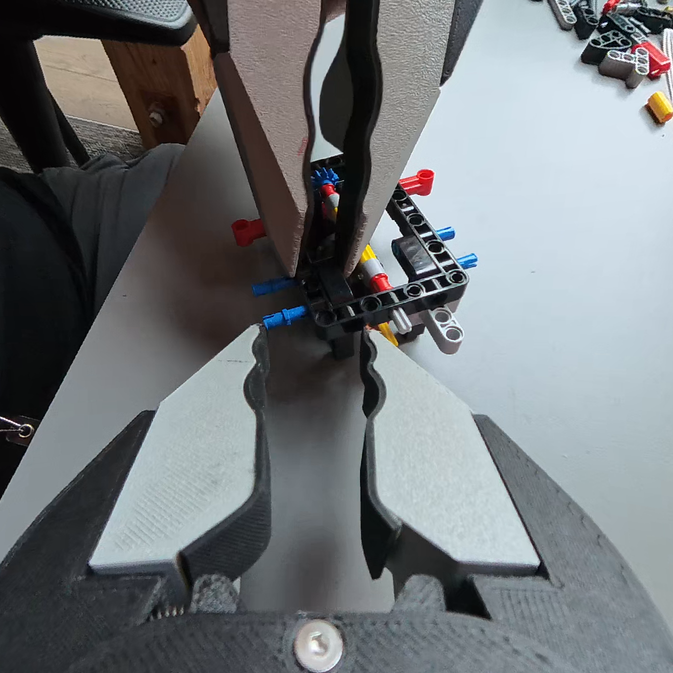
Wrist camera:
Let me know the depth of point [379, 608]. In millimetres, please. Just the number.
133

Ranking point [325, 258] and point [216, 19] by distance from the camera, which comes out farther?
point [325, 258]

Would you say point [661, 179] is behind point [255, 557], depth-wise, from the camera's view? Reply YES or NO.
YES

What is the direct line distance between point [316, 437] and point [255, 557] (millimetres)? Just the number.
83

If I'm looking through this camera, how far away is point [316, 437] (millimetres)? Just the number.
156

